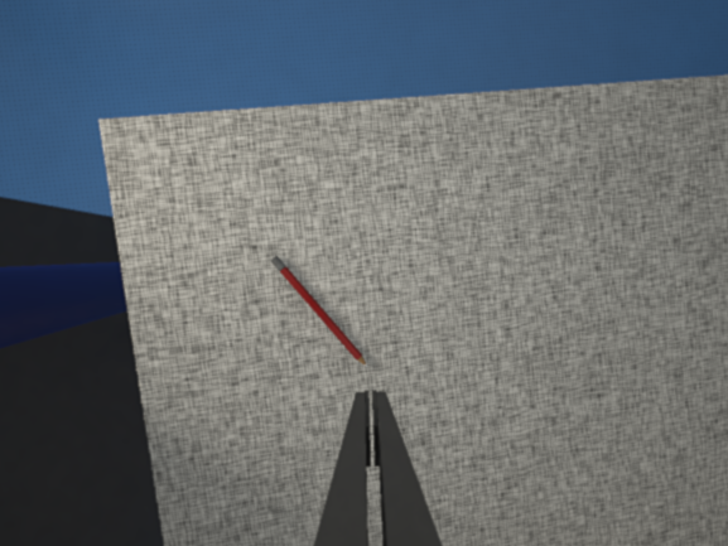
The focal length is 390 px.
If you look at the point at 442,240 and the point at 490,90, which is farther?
the point at 490,90

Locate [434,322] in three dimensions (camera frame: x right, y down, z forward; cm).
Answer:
(7.4, 5.1, 40.1)

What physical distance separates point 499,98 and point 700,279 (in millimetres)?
310

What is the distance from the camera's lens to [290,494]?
0.39 meters

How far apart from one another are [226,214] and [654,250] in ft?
1.51

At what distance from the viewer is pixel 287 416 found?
0.39 meters

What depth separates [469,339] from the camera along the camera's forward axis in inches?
16.01

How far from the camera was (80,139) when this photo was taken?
1196 millimetres

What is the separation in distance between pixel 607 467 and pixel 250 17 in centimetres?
145.7

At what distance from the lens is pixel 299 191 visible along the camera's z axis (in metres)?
0.38

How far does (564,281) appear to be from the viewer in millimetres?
415

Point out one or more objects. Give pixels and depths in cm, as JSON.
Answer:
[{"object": "pencil", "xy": [317, 309], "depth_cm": 37.9}]

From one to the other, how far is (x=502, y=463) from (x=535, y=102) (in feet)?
1.27

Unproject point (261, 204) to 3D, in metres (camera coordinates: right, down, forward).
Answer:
(-0.099, -0.066, 0.376)

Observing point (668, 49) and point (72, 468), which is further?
point (668, 49)

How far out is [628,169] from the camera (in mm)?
417

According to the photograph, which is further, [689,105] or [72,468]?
[72,468]

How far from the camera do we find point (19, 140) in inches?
46.37
